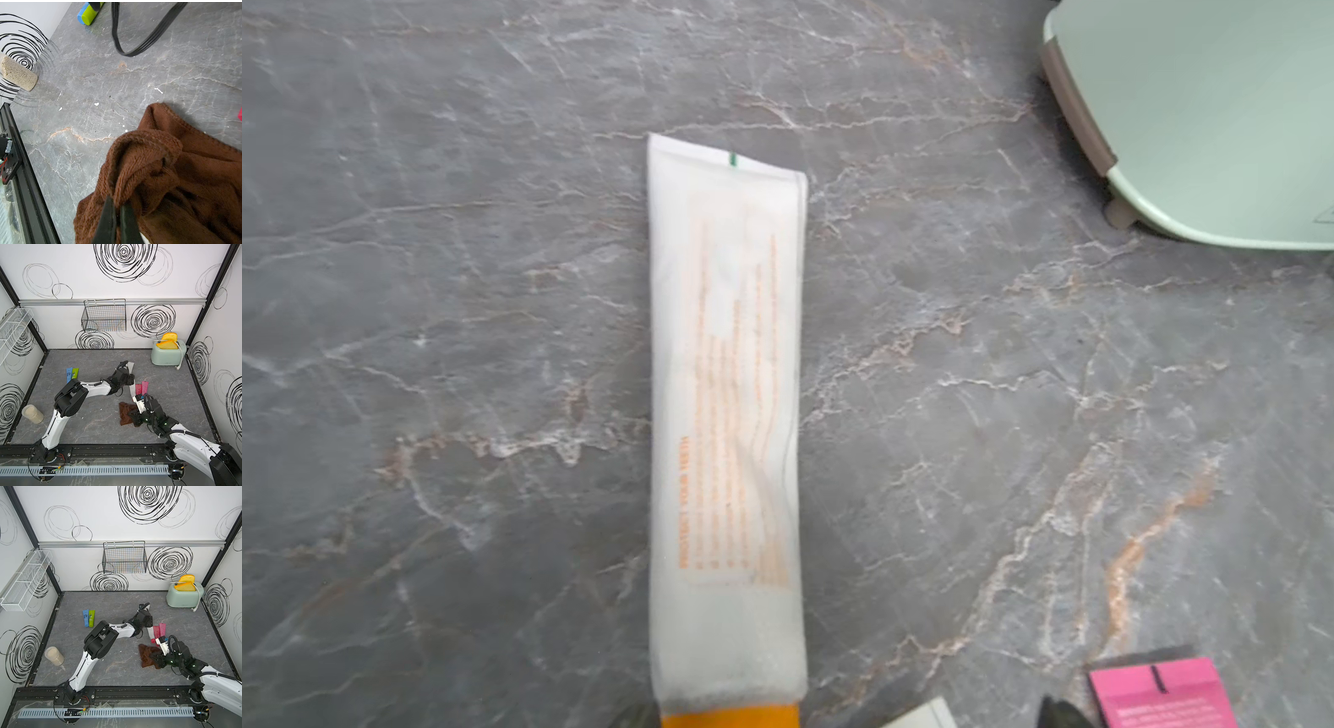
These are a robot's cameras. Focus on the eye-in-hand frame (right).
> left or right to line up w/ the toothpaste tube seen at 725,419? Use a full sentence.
To bring the tool in line with the toothpaste tube seen at 725,419, nudge it left.
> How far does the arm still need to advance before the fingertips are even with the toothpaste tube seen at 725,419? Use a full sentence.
To be level with the toothpaste tube seen at 725,419, the gripper must still advance 53 millimeters.
